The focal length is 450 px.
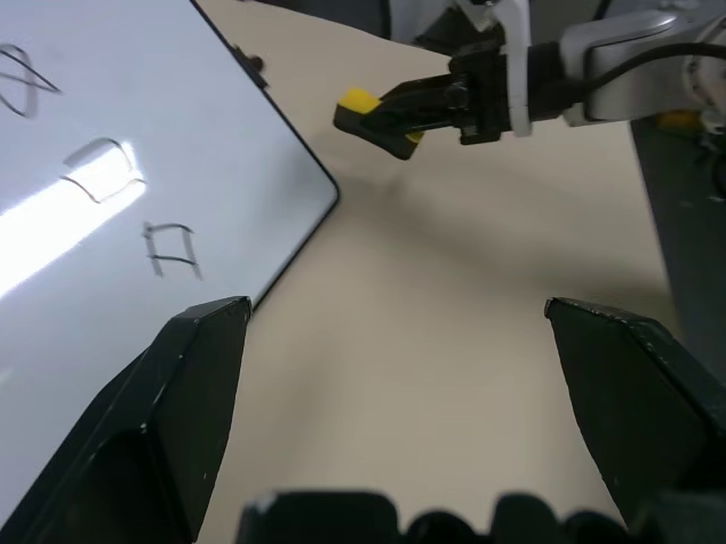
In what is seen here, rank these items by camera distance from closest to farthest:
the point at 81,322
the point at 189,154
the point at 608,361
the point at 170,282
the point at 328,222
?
the point at 608,361 → the point at 81,322 → the point at 170,282 → the point at 189,154 → the point at 328,222

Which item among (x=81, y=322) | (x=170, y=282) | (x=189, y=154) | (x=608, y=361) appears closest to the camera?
(x=608, y=361)

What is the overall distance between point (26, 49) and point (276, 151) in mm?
142

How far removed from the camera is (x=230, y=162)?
0.28 m

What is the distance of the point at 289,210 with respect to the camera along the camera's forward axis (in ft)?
0.99

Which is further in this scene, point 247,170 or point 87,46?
point 247,170

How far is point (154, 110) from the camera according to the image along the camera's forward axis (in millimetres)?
250

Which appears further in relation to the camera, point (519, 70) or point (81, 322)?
point (519, 70)

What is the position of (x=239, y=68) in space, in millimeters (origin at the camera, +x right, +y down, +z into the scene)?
(-86, -141, 312)

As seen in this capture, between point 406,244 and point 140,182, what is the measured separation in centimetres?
18.4

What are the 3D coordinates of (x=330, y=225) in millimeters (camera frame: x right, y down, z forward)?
(-24, -34, 336)

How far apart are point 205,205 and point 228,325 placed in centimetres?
18.3

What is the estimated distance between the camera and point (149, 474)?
0.199 feet

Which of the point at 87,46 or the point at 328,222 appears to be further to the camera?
the point at 328,222

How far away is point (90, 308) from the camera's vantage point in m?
0.20

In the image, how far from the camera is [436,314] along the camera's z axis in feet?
0.97

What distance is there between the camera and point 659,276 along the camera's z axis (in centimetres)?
36.0

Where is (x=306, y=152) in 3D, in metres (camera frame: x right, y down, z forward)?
(-0.042, -0.089, 0.336)

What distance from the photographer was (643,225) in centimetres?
40.7

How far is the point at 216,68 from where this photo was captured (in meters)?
0.29

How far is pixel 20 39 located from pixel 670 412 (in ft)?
0.93

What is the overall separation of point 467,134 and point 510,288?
112 mm

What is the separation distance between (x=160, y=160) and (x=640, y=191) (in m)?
0.44
